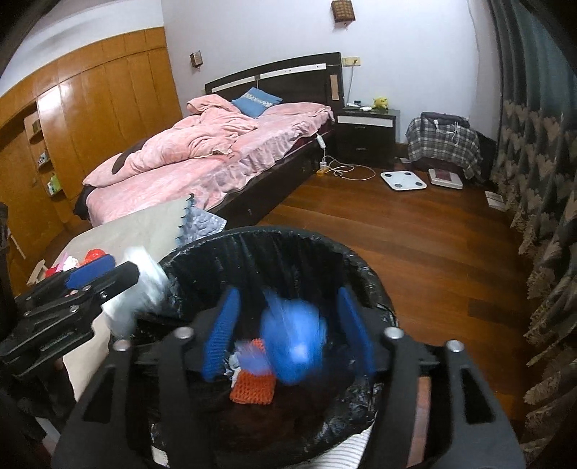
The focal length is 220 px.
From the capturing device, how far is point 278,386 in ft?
0.870

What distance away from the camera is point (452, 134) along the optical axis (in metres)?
1.198

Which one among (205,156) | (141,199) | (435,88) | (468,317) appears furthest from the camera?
(435,88)

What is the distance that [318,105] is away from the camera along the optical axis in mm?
1737

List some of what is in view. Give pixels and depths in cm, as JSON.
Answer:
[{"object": "black-lined trash bin", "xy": [273, 237], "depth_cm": 33.9}]

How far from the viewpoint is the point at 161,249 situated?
38.6 centimetres

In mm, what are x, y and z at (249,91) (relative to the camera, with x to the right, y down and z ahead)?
(-434, -1565, 1994)

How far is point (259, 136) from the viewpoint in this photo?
1.228m

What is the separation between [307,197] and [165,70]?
11.045 feet

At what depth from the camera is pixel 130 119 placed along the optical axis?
2.302m

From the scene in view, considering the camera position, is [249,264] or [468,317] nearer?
[249,264]

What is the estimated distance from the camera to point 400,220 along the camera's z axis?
1119mm

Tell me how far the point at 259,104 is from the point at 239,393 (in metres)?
2.286

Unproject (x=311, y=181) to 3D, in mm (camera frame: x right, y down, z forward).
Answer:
(165, -412, 1609)

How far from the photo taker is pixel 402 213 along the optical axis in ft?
3.791

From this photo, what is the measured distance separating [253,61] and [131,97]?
1.954 meters

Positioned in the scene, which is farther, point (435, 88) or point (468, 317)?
point (435, 88)

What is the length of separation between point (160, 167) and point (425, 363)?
135.5cm
